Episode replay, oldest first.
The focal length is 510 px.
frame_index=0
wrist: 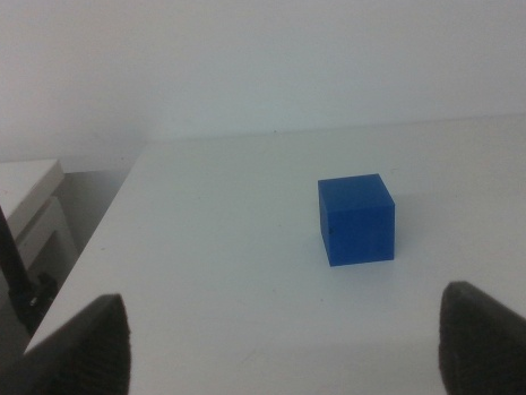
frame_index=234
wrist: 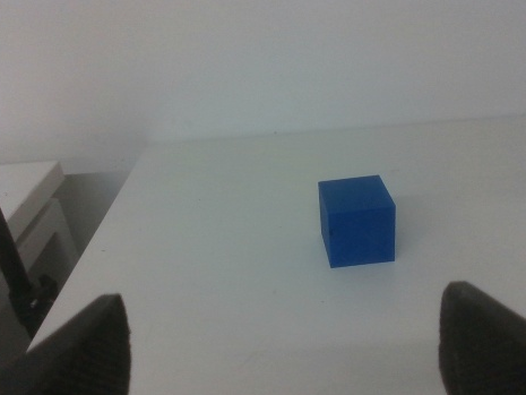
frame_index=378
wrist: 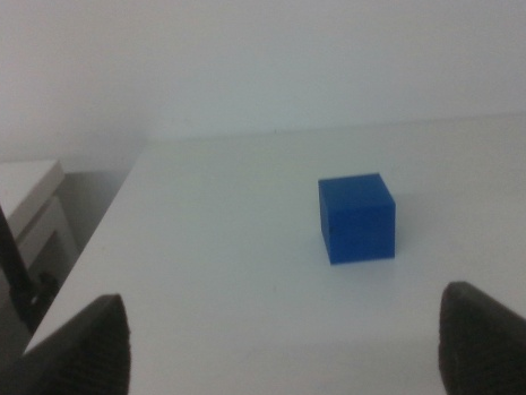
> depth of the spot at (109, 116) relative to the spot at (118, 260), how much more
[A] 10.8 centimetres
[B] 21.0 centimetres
[B] 21.0 centimetres
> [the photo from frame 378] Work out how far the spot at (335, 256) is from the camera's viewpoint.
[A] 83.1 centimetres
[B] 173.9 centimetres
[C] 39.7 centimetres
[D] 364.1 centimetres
[C] 39.7 centimetres
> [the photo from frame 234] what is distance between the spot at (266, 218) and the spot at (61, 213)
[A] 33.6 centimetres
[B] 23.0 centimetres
[A] 33.6 centimetres
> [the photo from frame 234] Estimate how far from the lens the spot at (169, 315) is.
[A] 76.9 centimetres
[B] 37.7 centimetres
[B] 37.7 centimetres
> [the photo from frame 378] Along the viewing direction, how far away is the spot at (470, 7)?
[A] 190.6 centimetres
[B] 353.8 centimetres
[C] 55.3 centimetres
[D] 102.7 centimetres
[C] 55.3 centimetres
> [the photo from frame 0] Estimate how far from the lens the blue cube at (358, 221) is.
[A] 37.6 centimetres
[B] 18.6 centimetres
[A] 37.6 centimetres
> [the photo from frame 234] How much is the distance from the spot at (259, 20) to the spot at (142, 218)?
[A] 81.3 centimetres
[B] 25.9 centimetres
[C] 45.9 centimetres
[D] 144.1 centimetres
[B] 25.9 centimetres
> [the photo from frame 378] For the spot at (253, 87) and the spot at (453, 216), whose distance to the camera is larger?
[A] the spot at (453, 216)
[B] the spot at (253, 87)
[B] the spot at (253, 87)
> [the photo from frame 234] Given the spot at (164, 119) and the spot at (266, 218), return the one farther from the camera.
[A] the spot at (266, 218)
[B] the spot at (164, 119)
[B] the spot at (164, 119)
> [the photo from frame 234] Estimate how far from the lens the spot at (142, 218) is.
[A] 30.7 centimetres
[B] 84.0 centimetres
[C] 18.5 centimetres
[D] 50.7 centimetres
[D] 50.7 centimetres
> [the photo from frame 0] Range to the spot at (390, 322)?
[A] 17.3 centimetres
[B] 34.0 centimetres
[B] 34.0 centimetres
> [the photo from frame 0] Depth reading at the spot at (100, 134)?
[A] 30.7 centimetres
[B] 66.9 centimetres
[B] 66.9 centimetres
